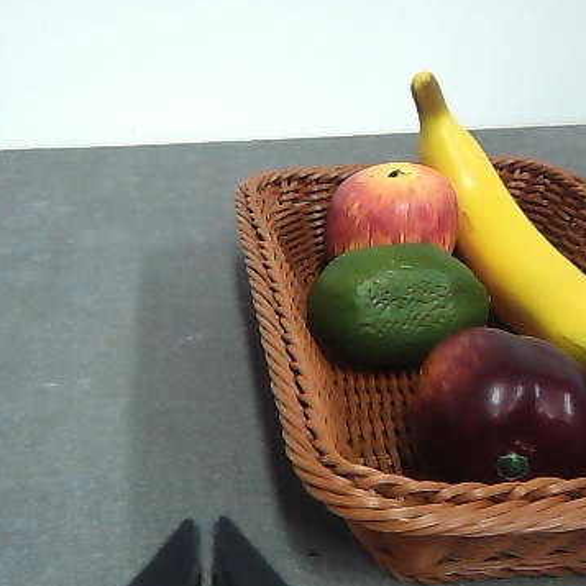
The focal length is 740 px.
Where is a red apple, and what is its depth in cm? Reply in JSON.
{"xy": [393, 206], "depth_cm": 37.0}
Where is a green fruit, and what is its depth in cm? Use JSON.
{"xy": [398, 302], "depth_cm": 32.7}
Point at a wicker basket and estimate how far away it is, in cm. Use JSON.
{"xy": [444, 517], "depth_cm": 20.8}
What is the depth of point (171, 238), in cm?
51.7
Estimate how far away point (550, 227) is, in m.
0.419
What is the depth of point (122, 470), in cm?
31.5
